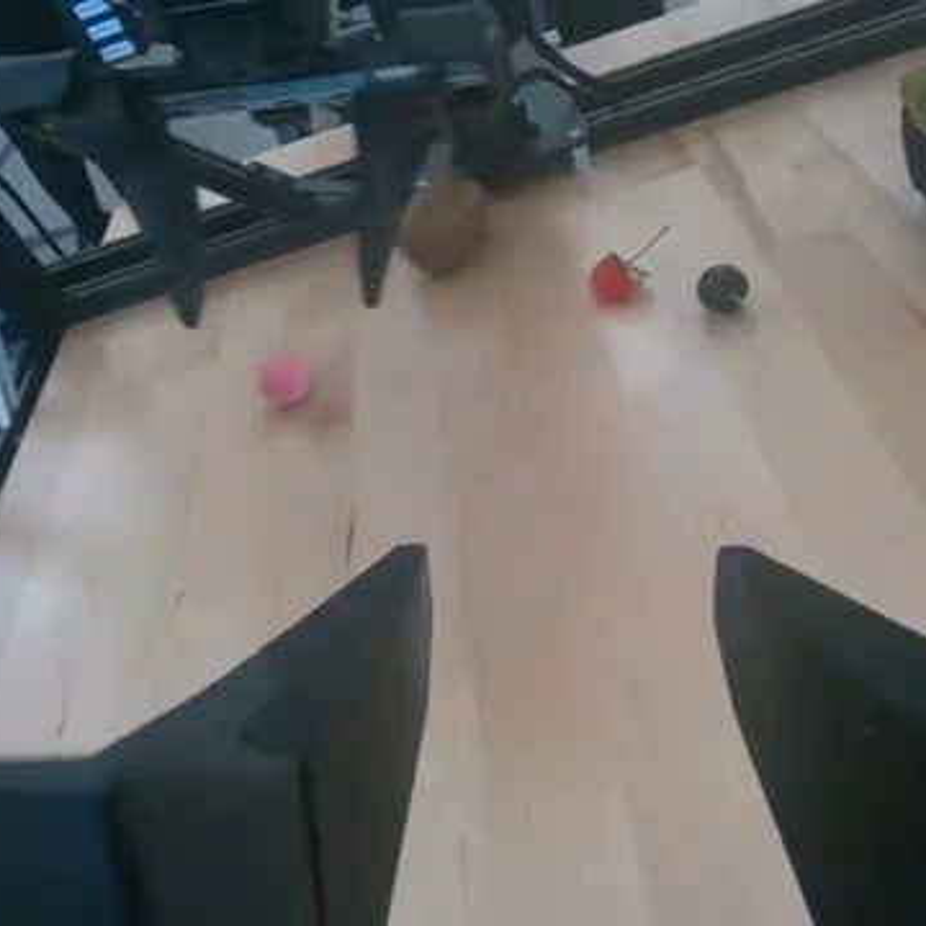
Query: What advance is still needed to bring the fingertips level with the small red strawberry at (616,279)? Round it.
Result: Roughly 36 centimetres.
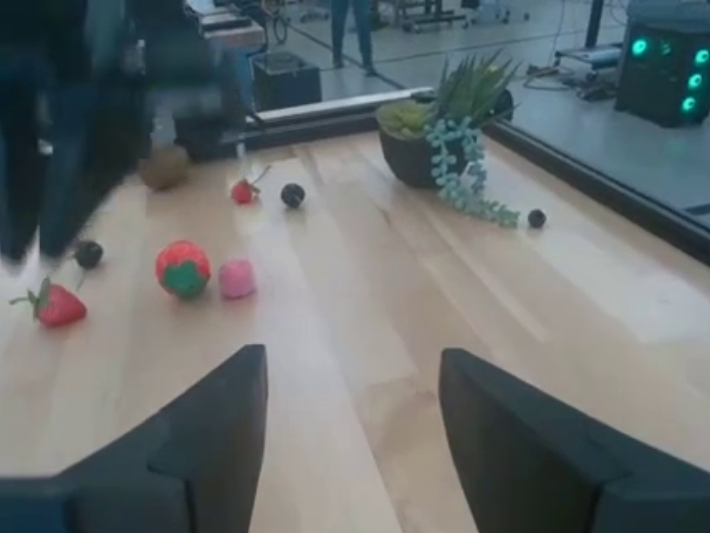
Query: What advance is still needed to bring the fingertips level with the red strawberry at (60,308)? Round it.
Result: Roughly 28 centimetres.
